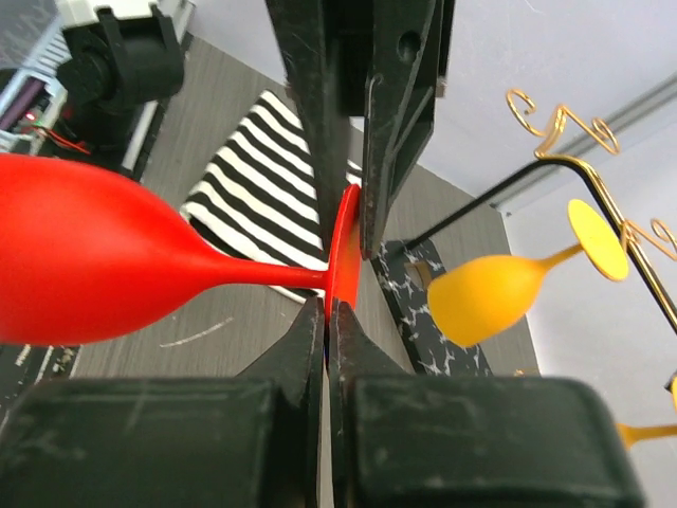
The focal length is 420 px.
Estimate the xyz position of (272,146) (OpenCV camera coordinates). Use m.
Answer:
(-0.084, -0.157, 0.580)

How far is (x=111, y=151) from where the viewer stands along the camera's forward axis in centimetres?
43.1

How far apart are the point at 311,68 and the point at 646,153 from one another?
813mm

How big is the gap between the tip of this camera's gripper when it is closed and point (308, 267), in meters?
0.366

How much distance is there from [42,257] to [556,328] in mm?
816

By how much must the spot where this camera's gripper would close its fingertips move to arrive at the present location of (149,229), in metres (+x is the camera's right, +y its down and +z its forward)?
(-0.065, -0.029, 0.002)

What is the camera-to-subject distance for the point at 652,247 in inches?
26.37

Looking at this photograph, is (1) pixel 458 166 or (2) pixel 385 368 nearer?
(2) pixel 385 368

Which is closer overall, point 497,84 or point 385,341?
point 385,341

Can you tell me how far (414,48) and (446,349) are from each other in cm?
50.5

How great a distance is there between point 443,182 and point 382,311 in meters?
0.380

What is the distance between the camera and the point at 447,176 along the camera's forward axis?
0.913 metres

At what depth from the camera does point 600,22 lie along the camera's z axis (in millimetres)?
630

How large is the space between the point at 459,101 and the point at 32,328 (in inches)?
30.02

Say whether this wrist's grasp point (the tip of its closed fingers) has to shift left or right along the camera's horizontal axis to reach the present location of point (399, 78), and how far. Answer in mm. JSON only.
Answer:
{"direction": "right", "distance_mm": 25}

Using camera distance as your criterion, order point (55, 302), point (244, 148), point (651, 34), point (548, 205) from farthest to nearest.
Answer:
1. point (548, 205)
2. point (651, 34)
3. point (244, 148)
4. point (55, 302)

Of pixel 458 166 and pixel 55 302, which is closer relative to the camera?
pixel 55 302

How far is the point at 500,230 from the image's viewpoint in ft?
2.914

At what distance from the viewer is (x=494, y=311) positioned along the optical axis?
39.8cm

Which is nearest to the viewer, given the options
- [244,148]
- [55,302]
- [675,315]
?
[55,302]

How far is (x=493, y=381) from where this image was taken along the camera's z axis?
0.034 m

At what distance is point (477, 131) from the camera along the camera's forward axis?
81.2 centimetres

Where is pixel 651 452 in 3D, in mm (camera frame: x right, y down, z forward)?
(456, 277, 589)

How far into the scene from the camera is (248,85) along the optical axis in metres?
0.618

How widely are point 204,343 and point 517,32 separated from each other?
65.0 centimetres

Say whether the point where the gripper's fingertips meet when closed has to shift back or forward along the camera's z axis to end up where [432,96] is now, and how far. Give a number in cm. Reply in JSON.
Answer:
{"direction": "forward", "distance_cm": 3.4}

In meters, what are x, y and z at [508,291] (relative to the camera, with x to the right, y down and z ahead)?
(0.165, 0.031, 0.389)
